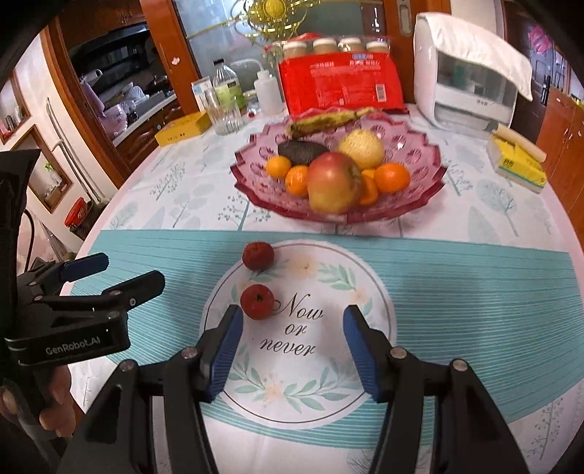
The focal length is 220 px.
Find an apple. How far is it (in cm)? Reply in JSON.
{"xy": [334, 182], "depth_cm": 20.1}
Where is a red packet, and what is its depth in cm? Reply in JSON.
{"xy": [339, 84], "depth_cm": 37.7}
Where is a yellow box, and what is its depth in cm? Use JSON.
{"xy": [183, 129], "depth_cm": 52.4}
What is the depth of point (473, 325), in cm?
16.7
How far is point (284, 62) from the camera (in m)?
0.352
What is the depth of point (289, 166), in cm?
27.9
